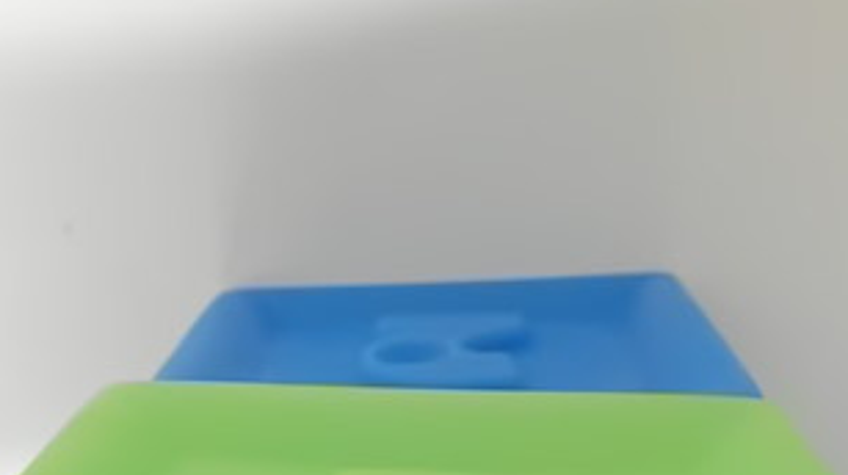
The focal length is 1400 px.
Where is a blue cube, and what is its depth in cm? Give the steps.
Pixel: (556, 332)
Edges: (195, 323), (720, 335)
Apparent span = sqrt((720 - 195)**2 + (335 - 323)**2) = 525 px
Actual span ~ 5.4 cm
Depth = focal length * actual span / apparent span = 1400 * 5.4 / 525 = 14.4 cm
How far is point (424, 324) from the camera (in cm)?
14.7
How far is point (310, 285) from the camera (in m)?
0.161
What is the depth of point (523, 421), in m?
0.099
